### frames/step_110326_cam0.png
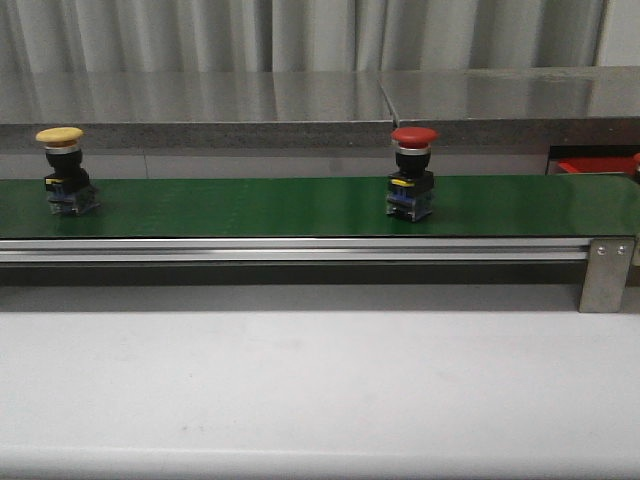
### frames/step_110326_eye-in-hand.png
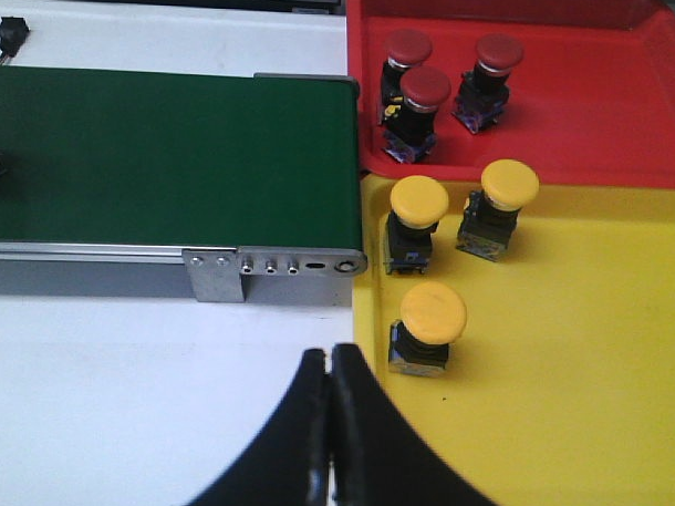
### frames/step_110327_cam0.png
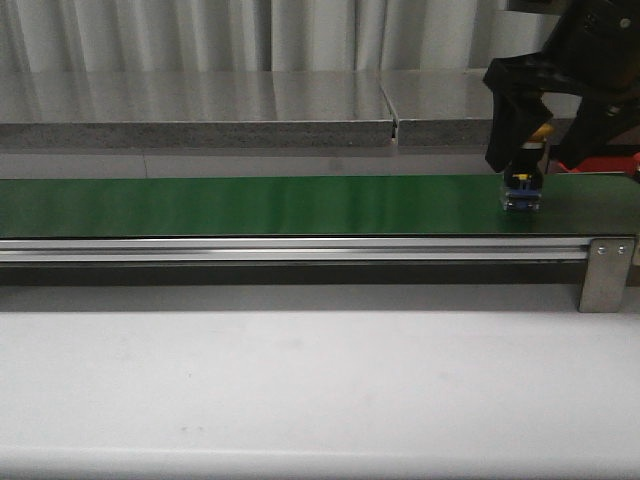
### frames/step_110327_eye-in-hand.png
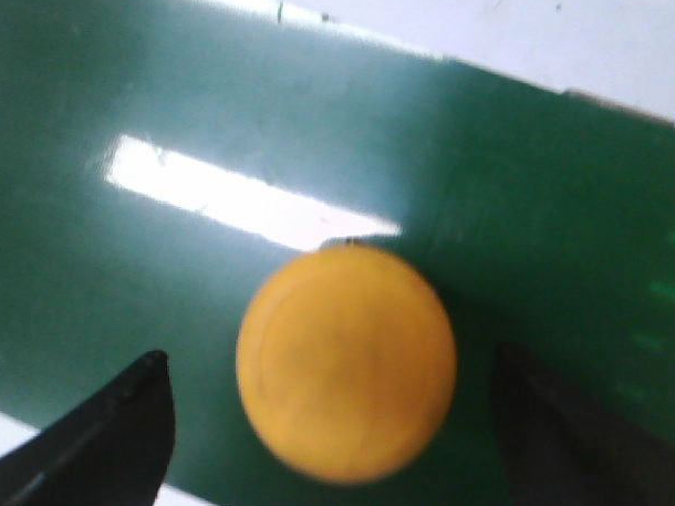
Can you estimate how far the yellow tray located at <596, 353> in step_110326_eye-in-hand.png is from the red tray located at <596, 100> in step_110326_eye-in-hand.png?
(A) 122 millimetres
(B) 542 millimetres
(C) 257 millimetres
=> C
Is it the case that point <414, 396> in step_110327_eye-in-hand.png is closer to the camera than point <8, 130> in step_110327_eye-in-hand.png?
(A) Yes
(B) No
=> A
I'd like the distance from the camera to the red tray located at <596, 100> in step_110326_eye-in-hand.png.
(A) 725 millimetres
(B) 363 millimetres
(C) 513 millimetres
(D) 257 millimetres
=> C
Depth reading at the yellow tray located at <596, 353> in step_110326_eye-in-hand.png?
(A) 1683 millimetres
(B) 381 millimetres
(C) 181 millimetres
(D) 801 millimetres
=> B
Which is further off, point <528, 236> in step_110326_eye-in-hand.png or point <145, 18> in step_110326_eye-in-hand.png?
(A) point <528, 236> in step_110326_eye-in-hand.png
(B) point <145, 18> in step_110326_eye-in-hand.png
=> B
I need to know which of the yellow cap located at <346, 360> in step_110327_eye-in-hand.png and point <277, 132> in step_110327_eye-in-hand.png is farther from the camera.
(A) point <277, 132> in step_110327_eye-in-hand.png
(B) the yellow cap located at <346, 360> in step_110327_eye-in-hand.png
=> A
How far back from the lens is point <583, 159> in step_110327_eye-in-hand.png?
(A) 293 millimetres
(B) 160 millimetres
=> B
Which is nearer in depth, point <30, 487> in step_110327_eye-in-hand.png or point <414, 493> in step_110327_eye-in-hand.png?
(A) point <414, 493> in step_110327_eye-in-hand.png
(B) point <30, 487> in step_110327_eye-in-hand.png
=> B
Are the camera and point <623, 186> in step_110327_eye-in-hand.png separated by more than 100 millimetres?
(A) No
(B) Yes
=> B
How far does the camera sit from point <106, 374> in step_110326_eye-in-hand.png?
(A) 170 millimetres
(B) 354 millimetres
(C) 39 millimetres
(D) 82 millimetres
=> B
